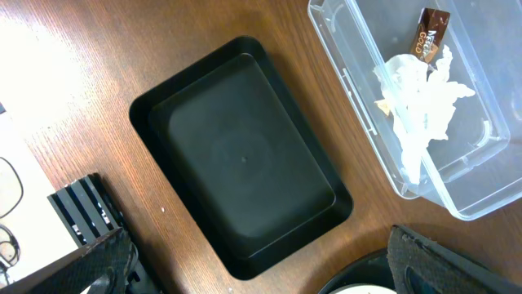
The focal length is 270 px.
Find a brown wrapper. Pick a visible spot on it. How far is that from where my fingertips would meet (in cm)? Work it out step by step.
Where the fingertips would meet: at (259, 241), depth ≈ 9.5 cm
Brown wrapper: at (434, 20), depth ≈ 35.5 cm
Forward = object depth − fingertip depth = 35.5 − 9.5 = 26.0 cm
Right of the fingertips ≈ 23.5 cm
Down from the fingertips ≈ -20.6 cm
Total distance = √(forward² + right² + down²) = √(26.0² + 23.5² + (-20.6)²) = 40.7 cm
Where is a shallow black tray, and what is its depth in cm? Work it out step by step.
Location: (218, 121)
Opposite edges: (187, 68), (297, 249)
Size in the image = √((297 − 187)² + (249 − 68)²) = 212 px
True size ≈ 28.4 cm
Distance = focal length × true size / size in the image = 270 × 28.4 / 212 = 36.2 cm
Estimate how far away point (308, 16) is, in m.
0.364
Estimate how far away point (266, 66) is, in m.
0.354
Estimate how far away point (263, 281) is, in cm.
38.1
